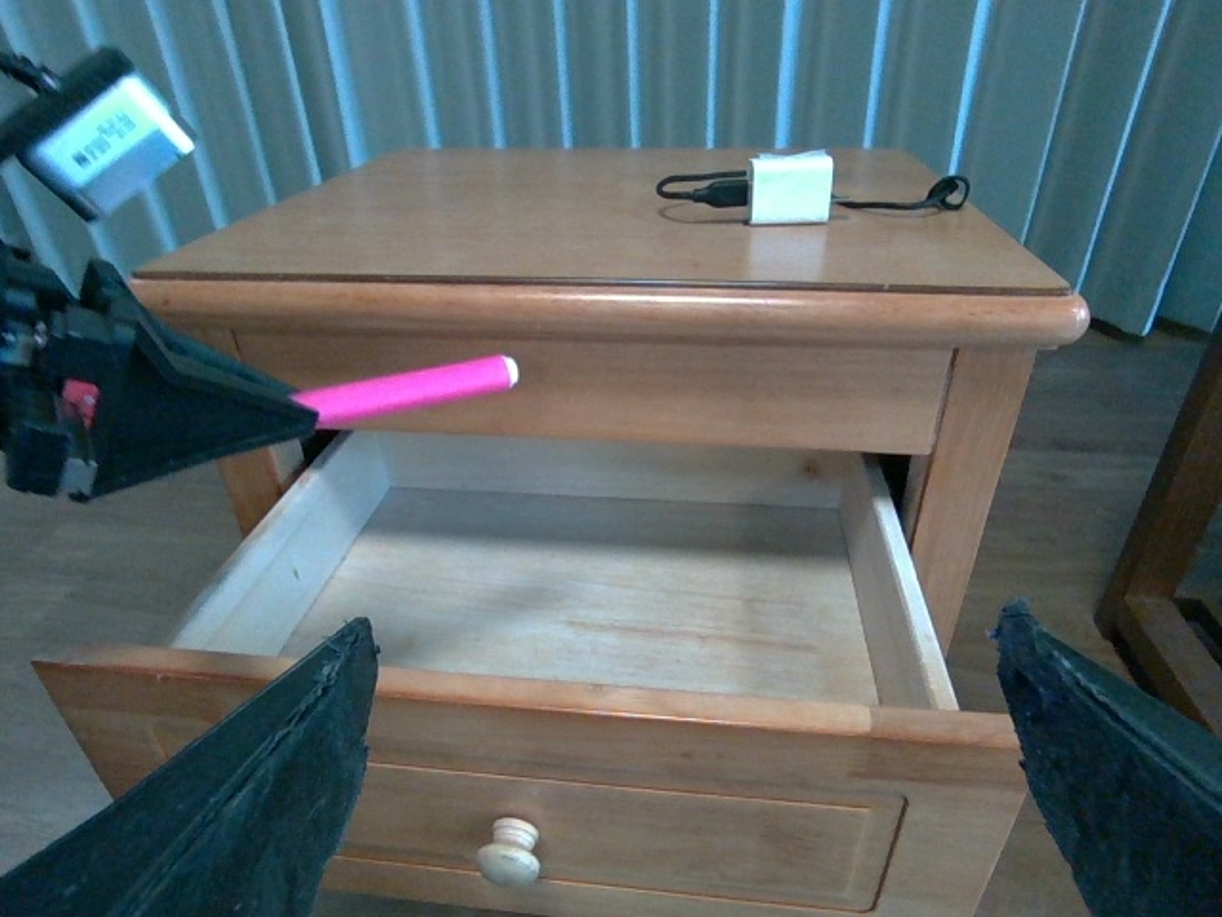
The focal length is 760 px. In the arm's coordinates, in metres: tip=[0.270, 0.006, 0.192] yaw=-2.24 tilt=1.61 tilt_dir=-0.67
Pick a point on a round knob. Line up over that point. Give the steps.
Round knob: pixel (506, 860)
Spot straight below the gripper: below the picture
Gap right in the picture: about -0.056 m
Gap up in the picture: about 0.108 m
Picture right, in the arm's axes = (cos(yaw), sin(yaw)) = (cos(-2.24), sin(-2.24)) = (-0.620, -0.784)
Picture up, in the arm's axes = (-sin(yaw), cos(yaw)) = (0.784, -0.620)
Move = gap right * picture right + gap up * picture up = -0.056 * (-0.620, -0.784) + 0.108 * (0.784, -0.620) = (0.119, -0.023) m
Target = tip + move = (0.270, 0.006) + (0.119, -0.023) = (0.389, -0.017) m
Length of the move = sqrt(0.119^2 + (-0.023)^2) = 0.121 m
Lined up to begin with (within 0.02 m)? 0.121 >= 0.02, so no
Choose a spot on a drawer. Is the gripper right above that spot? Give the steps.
Drawer: pixel (659, 654)
Spot straight below the gripper: below the picture
Gap right in the picture: about 0.009 m
Gap up in the picture: about 0.253 m
Picture right, in the arm's axes = (cos(yaw), sin(yaw)) = (cos(-2.24), sin(-2.24)) = (-0.620, -0.784)
Picture up, in the arm's axes = (-sin(yaw), cos(yaw)) = (0.784, -0.620)
Move = gap right * picture right + gap up * picture up = 0.009 * (-0.620, -0.784) + 0.253 * (0.784, -0.620) = (0.193, -0.164) m
Target = tip + move = (0.270, 0.006) + (0.193, -0.164) = (0.463, -0.158) m
Length of the move = sqrt(0.193^2 + (-0.164)^2) = 0.253 m
Lined up (within 0.02 m)? 0.253 >= 0.02, so no
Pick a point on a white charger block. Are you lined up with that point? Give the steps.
White charger block: pixel (791, 186)
Spot straight below the gripper: below the picture
Gap right in the picture: about 0.096 m
Gap up in the picture: about 0.400 m
Picture right, in the arm's axes = (cos(yaw), sin(yaw)) = (cos(-2.24), sin(-2.24)) = (-0.620, -0.784)
Picture up, in the arm's axes = (-sin(yaw), cos(yaw)) = (0.784, -0.620)
Move = gap right * picture right + gap up * picture up = 0.096 * (-0.620, -0.784) + 0.400 * (0.784, -0.620) = (0.254, -0.323) m
Target = tip + move = (0.270, 0.006) + (0.254, -0.323) = (0.524, -0.317) m
Length of the move = sqrt(0.254^2 + (-0.323)^2) = 0.411 m
Lined up (within 0.02 m)? 0.411 >= 0.02, so no
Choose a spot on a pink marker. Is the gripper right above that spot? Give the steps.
Pink marker: pixel (350, 402)
Spot straight below the gripper: below the picture
Gap right in the picture: about -0.107 m
Gap up in the picture: about 0.178 m
Picture right, in the arm's axes = (cos(yaw), sin(yaw)) = (cos(-2.24), sin(-2.24)) = (-0.620, -0.784)
Picture up, in the arm's axes = (-sin(yaw), cos(yaw)) = (0.784, -0.620)
Move = gap right * picture right + gap up * picture up = -0.107 * (-0.620, -0.784) + 0.178 * (0.784, -0.620) = (0.206, -0.026) m
Target = tip + move = (0.270, 0.006) + (0.206, -0.026) = (0.476, -0.020) m
Length of the move = sqrt(0.206^2 + (-0.026)^2) = 0.208 m
Lined up (within 0.02 m)? 0.208 >= 0.02, so no
